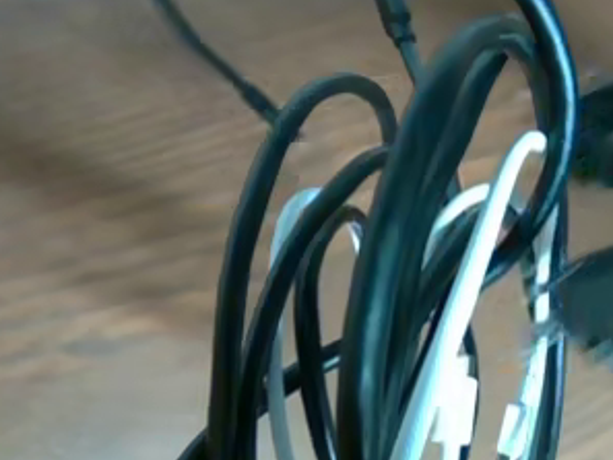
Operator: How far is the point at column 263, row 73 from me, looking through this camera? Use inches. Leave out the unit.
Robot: 15.2
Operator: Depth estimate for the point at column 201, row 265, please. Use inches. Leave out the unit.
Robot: 13.7
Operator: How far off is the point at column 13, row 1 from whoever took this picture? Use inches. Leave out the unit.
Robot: 14.0
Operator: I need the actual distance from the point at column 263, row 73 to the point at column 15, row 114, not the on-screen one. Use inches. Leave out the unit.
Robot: 5.0
